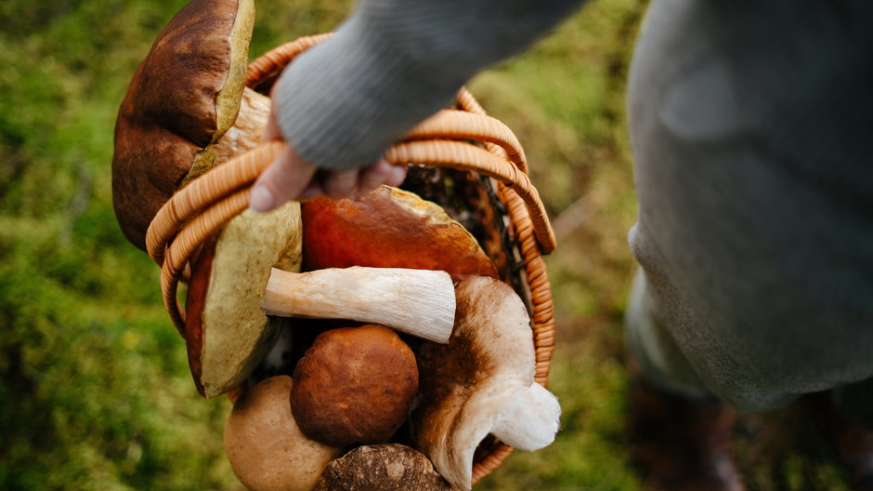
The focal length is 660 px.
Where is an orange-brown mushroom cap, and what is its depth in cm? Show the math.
Pixel: (389, 234)
Opposite edges: (304, 223), (488, 257)
Span in pixels = √((488 − 304)² + (257 − 223)²) = 187 px
Physical span ≈ 11.3 cm
Depth = focal length × physical span / span in pixels = 660 × 11.3 / 187 = 39.9 cm
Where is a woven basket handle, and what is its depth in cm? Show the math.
Pixel: (413, 149)
Opposite edges: (151, 221), (516, 140)
Span in pixels = √((516 − 151)² + (221 − 140)²) = 374 px
Physical span ≈ 18.7 cm
Depth = focal length × physical span / span in pixels = 660 × 18.7 / 374 = 33.0 cm
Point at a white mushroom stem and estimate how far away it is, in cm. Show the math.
Pixel: (367, 298)
Opposite edges: (267, 289), (454, 306)
Span in pixels = √((454 − 267)² + (306 − 289)²) = 188 px
Physical span ≈ 10.9 cm
Depth = focal length × physical span / span in pixels = 660 × 10.9 / 188 = 38.3 cm
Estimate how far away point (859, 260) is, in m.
0.260
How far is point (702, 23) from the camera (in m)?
0.251
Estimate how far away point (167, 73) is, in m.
0.361
